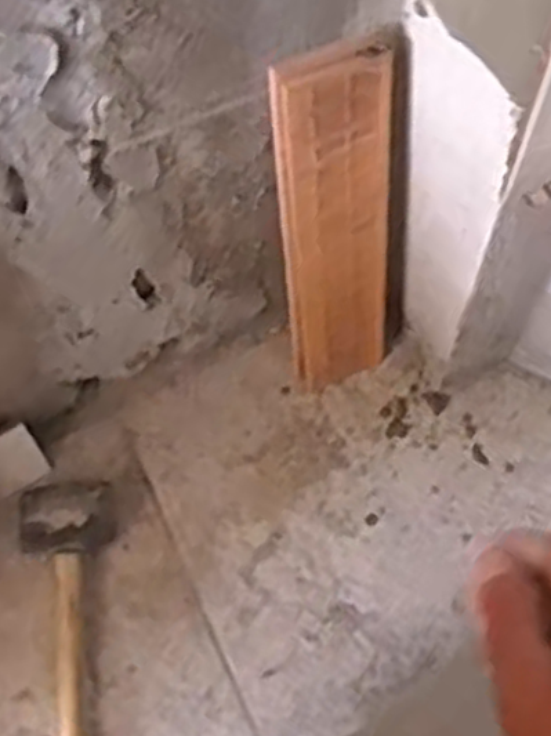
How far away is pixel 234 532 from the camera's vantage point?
0.886 meters

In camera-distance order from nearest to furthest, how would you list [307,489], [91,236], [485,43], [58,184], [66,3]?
[66,3], [485,43], [58,184], [91,236], [307,489]

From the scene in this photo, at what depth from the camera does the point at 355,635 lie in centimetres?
87.0

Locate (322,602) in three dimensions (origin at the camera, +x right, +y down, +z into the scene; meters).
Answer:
(0.041, 0.194, 0.877)

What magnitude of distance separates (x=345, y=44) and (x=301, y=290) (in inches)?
9.55

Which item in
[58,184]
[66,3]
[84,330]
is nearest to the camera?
[66,3]

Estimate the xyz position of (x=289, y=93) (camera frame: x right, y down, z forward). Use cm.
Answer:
(0.8, -17.6, 61.6)

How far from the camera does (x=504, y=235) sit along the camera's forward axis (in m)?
0.677

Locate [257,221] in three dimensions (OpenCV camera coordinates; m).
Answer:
(-0.014, -0.115, 0.770)

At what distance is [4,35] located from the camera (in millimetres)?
491

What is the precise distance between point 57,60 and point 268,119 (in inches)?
6.60

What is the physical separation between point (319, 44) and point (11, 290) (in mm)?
277

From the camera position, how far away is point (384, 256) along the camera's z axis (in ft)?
2.669

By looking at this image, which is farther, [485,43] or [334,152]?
[334,152]

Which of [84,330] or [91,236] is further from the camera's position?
[84,330]

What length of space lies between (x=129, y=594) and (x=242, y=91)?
0.449m

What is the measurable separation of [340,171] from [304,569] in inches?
14.17

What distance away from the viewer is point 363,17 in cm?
60.0

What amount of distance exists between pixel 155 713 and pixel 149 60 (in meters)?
0.535

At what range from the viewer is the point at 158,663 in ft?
2.804

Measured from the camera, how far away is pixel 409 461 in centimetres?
92.0

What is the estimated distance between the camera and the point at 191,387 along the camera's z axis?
94.2 centimetres
